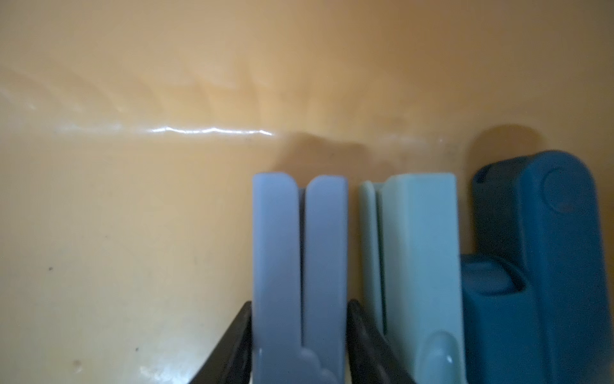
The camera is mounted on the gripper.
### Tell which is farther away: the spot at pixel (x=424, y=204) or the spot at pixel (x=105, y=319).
The spot at pixel (x=105, y=319).

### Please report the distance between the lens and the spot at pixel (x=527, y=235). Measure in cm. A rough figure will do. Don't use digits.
Eight centimetres.

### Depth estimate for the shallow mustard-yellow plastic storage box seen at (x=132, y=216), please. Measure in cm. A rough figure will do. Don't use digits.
Ten centimetres.

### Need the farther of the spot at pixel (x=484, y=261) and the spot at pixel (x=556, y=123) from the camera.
The spot at pixel (x=556, y=123).

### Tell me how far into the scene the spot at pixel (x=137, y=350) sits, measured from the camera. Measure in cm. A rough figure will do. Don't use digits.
Nine centimetres.

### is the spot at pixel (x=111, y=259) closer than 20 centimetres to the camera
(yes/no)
Yes.

